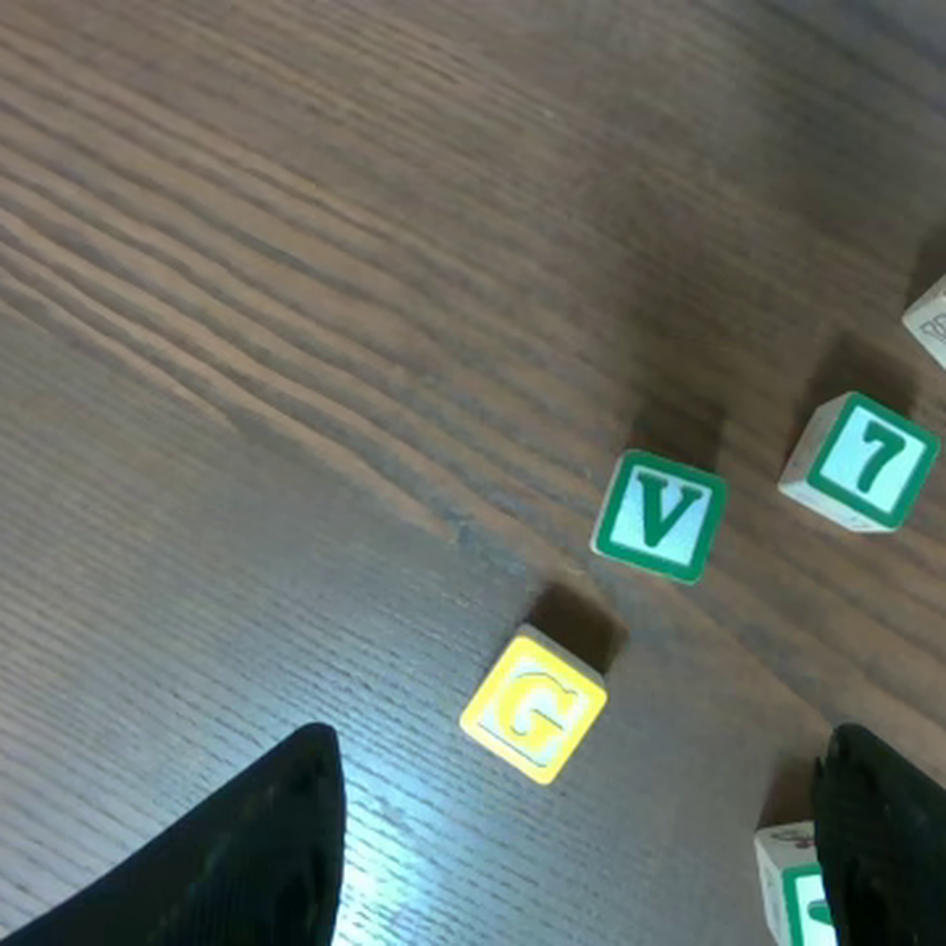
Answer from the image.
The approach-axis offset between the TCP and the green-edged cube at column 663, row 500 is 13.5 cm.
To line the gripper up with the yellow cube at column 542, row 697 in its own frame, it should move 0.8 cm left and 8.2 cm down.
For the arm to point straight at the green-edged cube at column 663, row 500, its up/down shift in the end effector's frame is 3.7 cm down.
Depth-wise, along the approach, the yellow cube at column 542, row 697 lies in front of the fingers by 10.8 cm.
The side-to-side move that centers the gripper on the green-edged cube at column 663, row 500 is 2.5 cm right.
